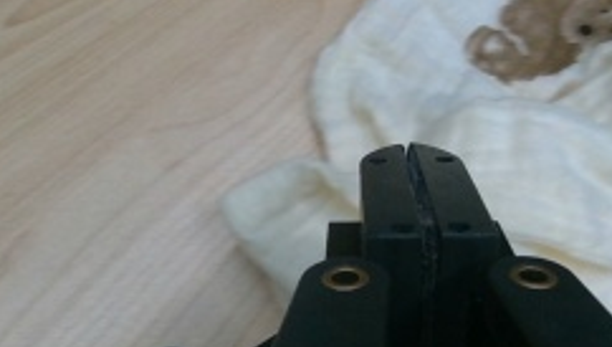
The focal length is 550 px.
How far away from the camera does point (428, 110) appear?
17.8 centimetres

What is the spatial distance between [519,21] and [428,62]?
4.2cm

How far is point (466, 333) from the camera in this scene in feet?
0.265

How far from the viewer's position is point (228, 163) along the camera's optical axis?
6.62 inches

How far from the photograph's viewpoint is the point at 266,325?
0.481 feet

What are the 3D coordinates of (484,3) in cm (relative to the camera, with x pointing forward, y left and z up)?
(20.0, -6.7, 6.3)

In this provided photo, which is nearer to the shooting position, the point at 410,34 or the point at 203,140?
the point at 203,140

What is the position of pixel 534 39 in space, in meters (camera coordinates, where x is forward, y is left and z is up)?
(0.193, -0.083, 0.049)

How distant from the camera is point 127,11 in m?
0.193

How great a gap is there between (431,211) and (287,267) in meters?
0.070

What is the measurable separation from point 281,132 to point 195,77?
0.034 metres

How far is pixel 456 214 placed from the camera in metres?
0.087

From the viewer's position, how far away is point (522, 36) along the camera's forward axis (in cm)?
19.4

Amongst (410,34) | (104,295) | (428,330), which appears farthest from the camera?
(410,34)

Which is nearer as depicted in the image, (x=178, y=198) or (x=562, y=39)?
(x=178, y=198)

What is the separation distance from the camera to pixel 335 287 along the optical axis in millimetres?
75

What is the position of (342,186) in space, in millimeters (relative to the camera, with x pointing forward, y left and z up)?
(165, -11, -4)

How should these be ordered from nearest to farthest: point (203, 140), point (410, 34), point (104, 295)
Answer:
point (104, 295) < point (203, 140) < point (410, 34)

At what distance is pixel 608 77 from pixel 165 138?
15.2 cm

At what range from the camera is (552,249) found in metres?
0.157

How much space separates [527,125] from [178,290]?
0.118 meters

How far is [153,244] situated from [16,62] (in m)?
0.077

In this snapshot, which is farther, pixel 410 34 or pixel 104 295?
pixel 410 34
